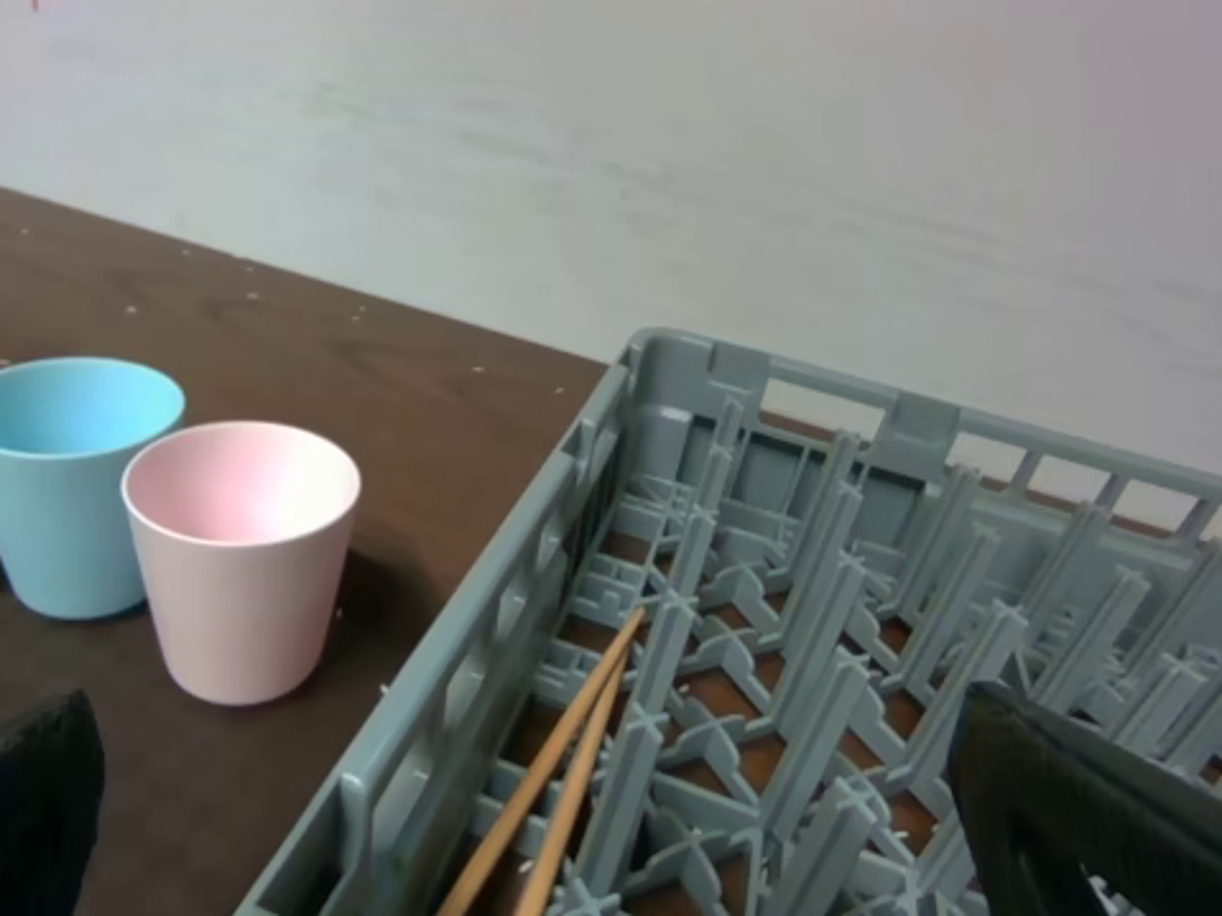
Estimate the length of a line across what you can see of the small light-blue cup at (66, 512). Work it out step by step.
Actual span ≈ 10.2 cm
Opposite edges: (66, 358), (66, 618)
Apparent span = 618 − 358 = 260 px
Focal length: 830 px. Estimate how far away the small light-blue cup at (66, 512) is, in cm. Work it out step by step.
Depth = focal length × actual span ÷ apparent span = 830 × 10.2 ÷ 260 = 32.6 cm
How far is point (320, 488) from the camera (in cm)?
30.8
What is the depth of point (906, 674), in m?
0.352
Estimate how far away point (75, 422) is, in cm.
33.3
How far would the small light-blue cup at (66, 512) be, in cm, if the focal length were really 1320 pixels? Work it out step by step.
Depth = focal length × actual span ÷ apparent span = 1320 × 10.2 ÷ 260 = 51.8 cm
